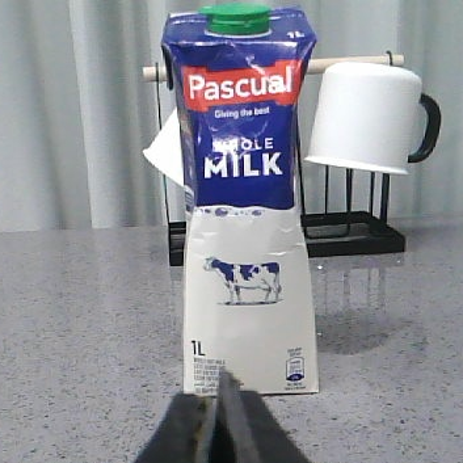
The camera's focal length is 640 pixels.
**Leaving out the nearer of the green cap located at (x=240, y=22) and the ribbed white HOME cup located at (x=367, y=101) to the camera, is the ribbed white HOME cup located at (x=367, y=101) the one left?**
yes

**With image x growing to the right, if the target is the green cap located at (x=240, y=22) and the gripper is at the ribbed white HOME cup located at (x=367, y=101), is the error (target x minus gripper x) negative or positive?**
negative

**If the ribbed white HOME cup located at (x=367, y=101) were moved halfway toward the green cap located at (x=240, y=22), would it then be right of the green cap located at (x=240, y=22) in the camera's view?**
yes

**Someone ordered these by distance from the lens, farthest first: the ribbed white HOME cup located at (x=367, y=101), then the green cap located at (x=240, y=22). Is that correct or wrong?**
correct

